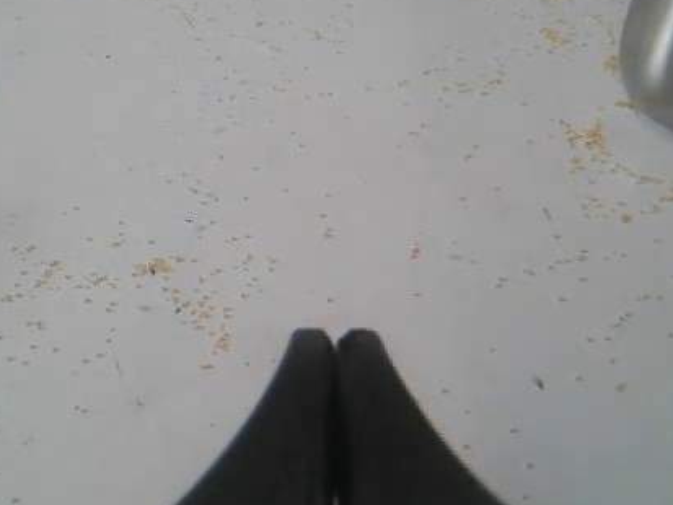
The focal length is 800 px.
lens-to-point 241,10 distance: 42.9 centimeters
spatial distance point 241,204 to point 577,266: 13.3 centimeters
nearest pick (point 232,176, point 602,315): Point 602,315
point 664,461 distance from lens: 24.8 centimeters
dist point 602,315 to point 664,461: 5.4 centimeters
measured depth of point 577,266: 29.9 centimeters
